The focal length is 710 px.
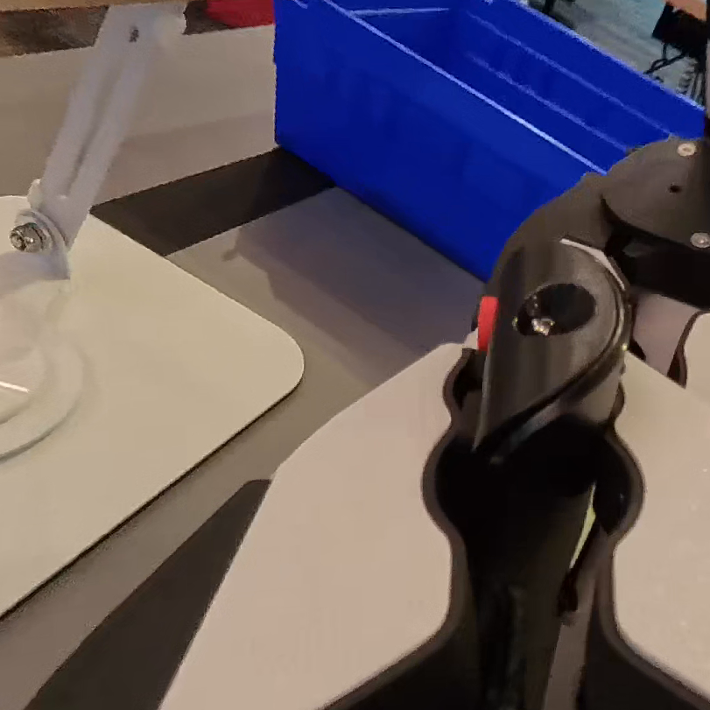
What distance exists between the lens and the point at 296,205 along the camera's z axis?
1.470 feet

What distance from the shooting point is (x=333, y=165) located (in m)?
0.47

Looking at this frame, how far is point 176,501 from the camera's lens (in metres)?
0.28

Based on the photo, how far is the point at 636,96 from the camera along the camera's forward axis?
507 millimetres

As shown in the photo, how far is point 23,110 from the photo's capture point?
0.45m

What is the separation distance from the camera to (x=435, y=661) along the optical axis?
6.8cm

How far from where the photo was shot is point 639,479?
0.09 meters

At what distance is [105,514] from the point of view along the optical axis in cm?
26.2
